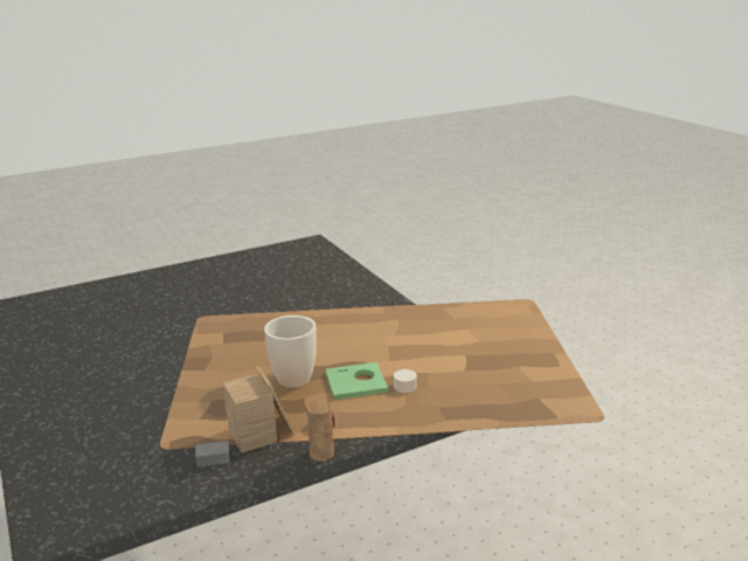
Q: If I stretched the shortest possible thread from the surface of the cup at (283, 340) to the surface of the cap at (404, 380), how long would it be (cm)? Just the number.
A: 13
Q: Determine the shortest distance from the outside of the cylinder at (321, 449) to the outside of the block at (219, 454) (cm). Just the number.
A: 11
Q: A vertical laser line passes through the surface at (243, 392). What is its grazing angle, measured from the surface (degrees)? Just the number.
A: 90
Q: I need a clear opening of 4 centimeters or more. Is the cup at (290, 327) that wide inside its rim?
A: Yes
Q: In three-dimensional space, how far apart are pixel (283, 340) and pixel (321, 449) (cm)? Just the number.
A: 21
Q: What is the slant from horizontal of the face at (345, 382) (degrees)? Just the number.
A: 0
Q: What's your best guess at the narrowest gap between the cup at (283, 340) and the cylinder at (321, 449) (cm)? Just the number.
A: 15
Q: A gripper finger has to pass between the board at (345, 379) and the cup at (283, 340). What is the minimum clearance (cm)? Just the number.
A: 2
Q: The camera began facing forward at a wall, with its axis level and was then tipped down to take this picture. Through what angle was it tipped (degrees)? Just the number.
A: 24
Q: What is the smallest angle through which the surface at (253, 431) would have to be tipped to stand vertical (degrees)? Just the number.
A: 0
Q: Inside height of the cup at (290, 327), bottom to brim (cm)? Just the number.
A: 9
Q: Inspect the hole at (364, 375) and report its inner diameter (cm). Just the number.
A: 4
